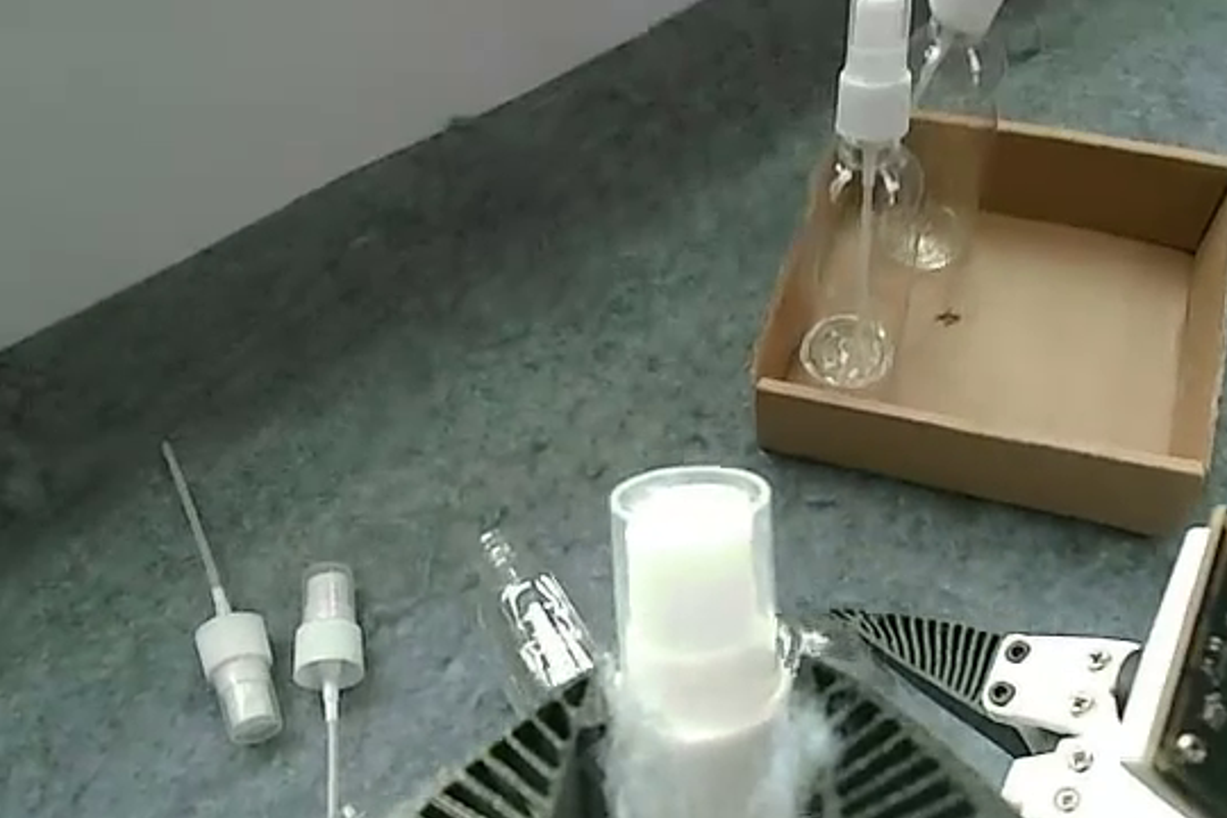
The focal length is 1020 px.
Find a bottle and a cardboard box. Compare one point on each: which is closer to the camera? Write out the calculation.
Bottle: at (869, 187), depth ≈ 33.6 cm
Cardboard box: at (1064, 398), depth ≈ 39.7 cm
Comparison: 33.6 < 39.7
Answer: bottle
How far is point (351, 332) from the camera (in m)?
0.440
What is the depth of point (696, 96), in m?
0.496
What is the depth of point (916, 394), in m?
0.403
